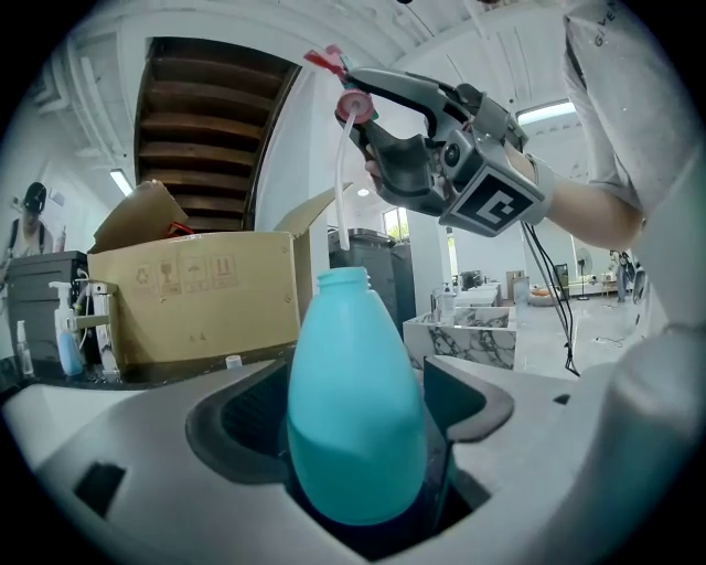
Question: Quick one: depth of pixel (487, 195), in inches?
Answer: 3.7

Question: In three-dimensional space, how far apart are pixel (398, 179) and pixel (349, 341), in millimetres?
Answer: 138

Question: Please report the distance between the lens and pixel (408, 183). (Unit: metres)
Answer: 0.130

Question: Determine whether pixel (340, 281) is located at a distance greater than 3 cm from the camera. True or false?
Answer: True.

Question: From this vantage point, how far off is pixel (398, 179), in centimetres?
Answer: 13.2

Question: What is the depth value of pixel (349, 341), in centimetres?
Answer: 7.0

